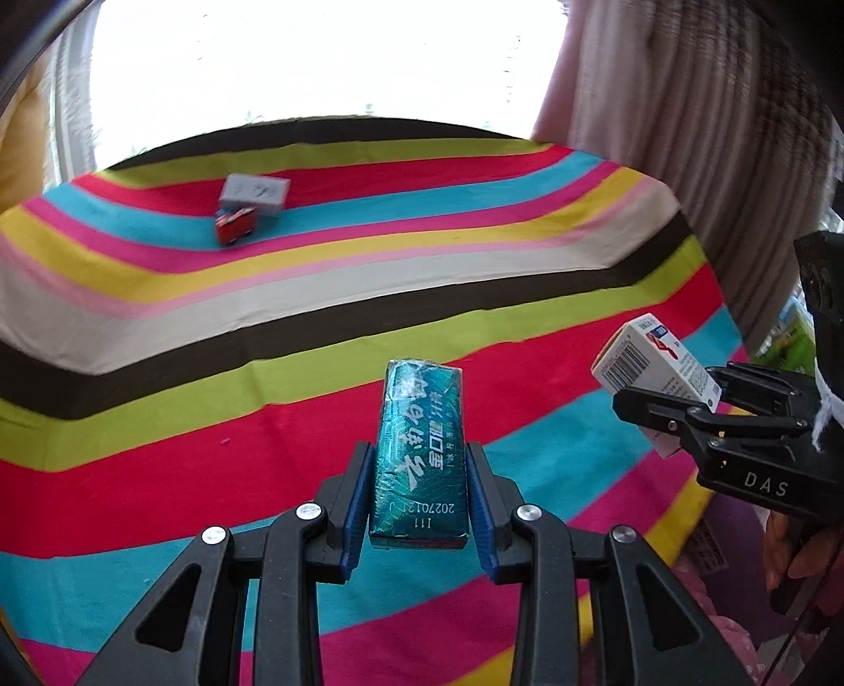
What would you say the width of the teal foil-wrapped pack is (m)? approx. 0.030 m
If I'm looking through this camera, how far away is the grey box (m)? approx. 0.351 m
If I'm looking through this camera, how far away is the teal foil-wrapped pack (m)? approx. 0.106 m
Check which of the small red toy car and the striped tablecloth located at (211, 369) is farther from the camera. the small red toy car
